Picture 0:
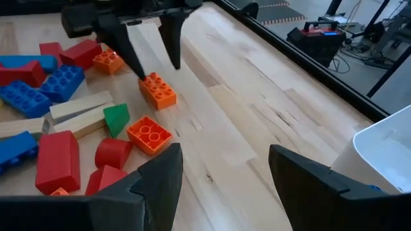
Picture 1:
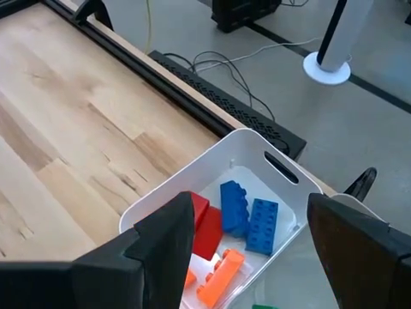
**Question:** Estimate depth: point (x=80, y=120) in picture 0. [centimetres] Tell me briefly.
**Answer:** Estimated at 26.4 cm.

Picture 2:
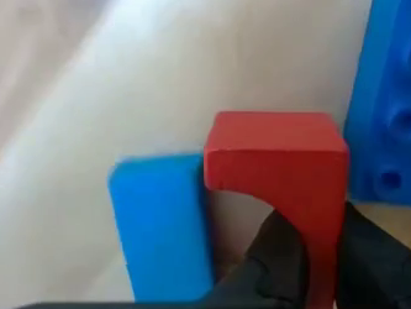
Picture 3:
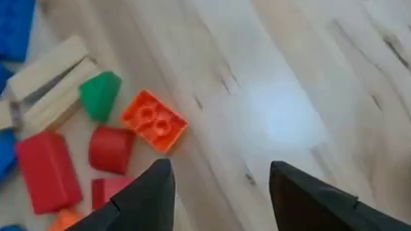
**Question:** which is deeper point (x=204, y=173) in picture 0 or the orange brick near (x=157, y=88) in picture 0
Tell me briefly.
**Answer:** The orange brick near (x=157, y=88) in picture 0 is farther.

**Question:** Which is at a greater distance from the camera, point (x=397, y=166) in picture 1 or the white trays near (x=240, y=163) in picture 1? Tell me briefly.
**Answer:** That would be point (x=397, y=166) in picture 1.

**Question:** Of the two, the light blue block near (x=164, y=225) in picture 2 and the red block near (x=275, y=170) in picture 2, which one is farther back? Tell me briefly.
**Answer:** The light blue block is more distant.

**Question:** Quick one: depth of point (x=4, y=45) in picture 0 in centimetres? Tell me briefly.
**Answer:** The depth is 37.8 cm.

